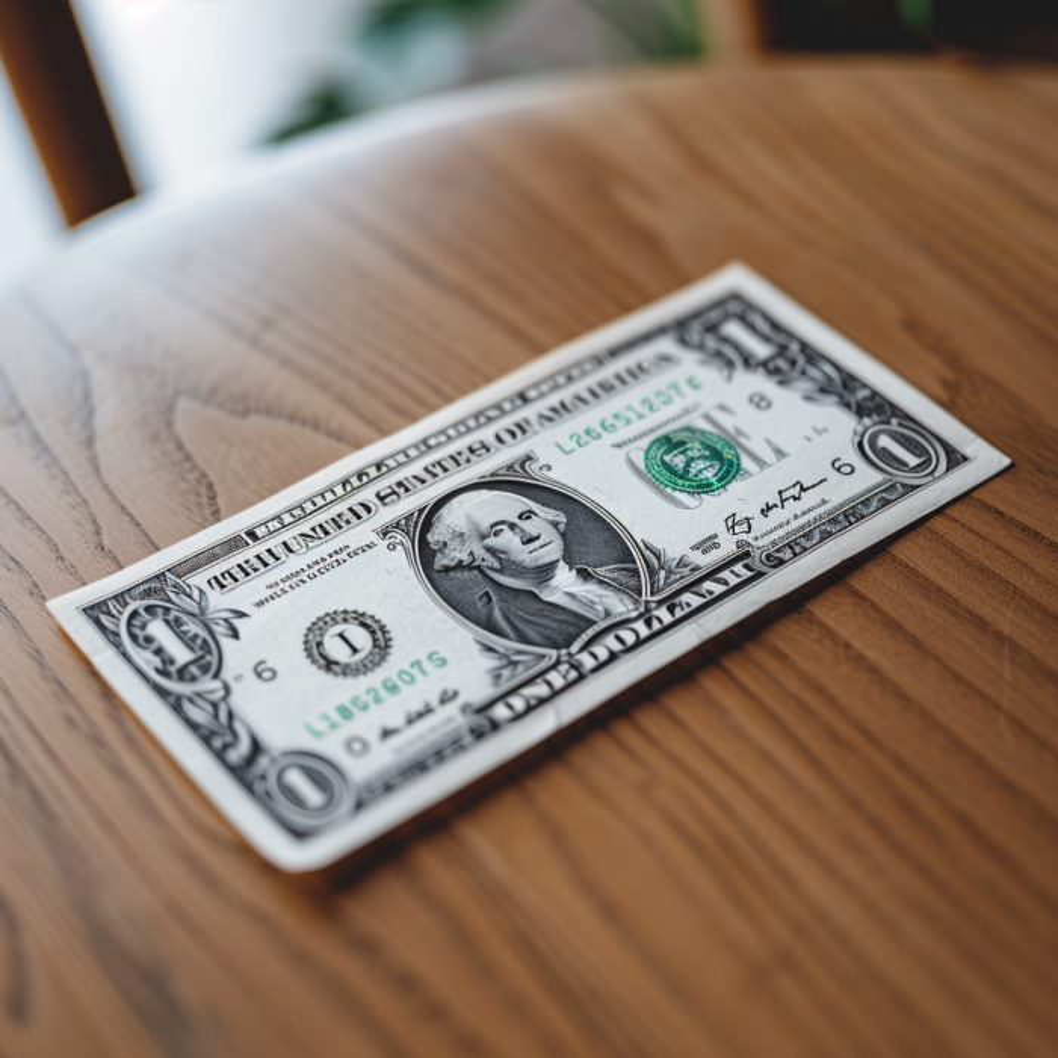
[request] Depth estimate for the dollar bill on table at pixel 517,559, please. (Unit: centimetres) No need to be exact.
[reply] 27 centimeters
